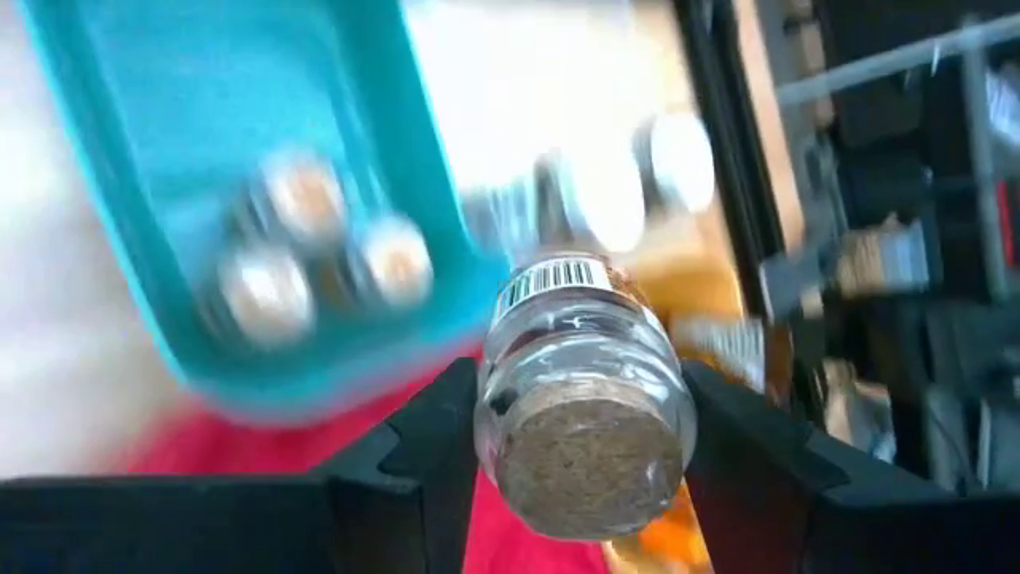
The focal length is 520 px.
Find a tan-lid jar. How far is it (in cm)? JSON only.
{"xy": [588, 429], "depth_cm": 8.1}
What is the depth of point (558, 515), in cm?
8.7
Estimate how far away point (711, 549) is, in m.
0.083
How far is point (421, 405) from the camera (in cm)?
8.0
